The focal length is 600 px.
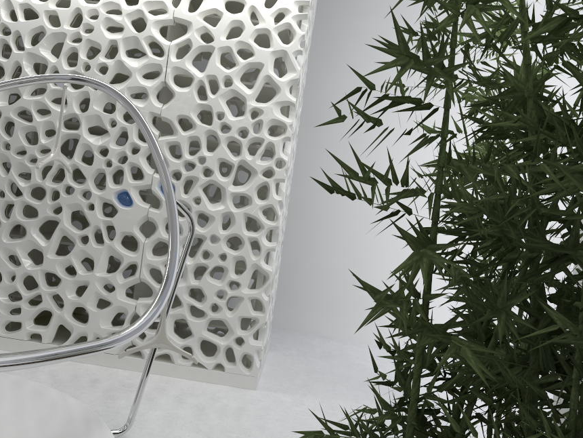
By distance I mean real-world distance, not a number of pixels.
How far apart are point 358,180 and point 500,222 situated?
0.50m

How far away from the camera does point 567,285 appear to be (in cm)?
184

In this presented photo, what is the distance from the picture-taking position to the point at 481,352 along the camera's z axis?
184 cm

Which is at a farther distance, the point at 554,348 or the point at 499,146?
the point at 499,146

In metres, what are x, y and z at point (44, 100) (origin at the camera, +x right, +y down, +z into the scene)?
(-1.89, -0.90, 4.55)

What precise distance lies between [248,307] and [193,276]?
0.49 metres

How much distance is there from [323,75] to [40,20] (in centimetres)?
315

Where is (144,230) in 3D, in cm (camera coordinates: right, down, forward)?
(-119, 10, 482)

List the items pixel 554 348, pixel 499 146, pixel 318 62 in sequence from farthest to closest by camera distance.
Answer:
1. pixel 318 62
2. pixel 499 146
3. pixel 554 348

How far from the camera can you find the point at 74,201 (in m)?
4.55

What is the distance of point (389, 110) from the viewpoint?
6.70 meters

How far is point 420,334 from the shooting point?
1.74 metres

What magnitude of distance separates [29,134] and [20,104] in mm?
2492

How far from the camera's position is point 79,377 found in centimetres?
424

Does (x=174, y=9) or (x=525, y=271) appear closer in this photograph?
(x=525, y=271)

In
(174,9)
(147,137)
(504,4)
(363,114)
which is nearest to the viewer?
(504,4)

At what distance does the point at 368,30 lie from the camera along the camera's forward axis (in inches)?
263

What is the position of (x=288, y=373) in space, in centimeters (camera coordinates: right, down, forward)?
(-2, 132, 510)

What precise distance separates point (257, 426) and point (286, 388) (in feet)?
2.91

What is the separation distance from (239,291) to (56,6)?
2.62m

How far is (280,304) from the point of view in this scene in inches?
267

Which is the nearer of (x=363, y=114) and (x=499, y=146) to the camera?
(x=363, y=114)

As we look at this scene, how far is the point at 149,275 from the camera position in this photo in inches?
181
